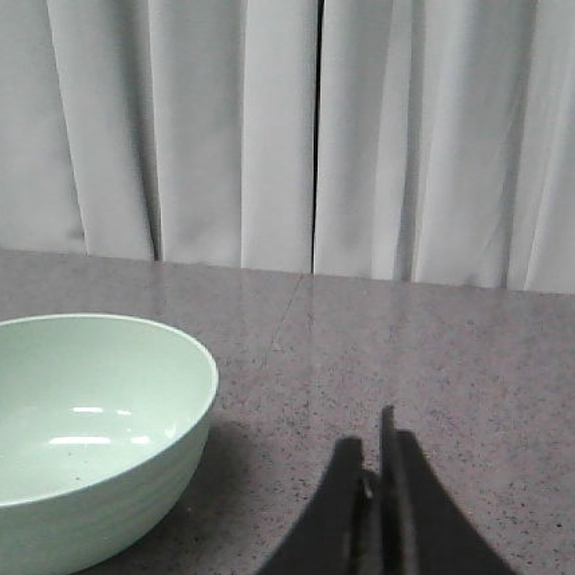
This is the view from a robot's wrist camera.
lateral correction for the bowl at (75, 414): left 20.9 centimeters
fingertips to the bowl at (75, 414) along approach axis: 31.3 centimeters
